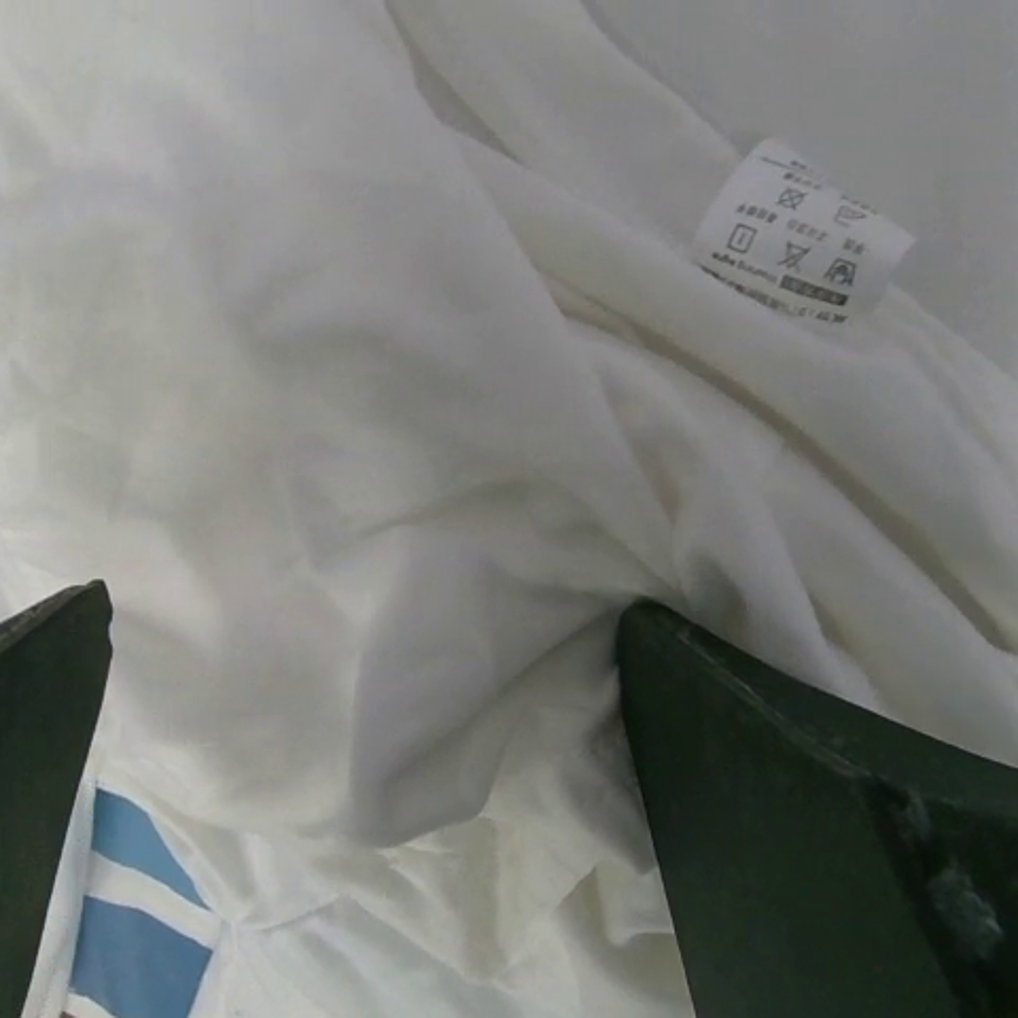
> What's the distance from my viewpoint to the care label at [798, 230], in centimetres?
12.5
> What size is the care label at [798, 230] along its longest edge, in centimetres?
2.5
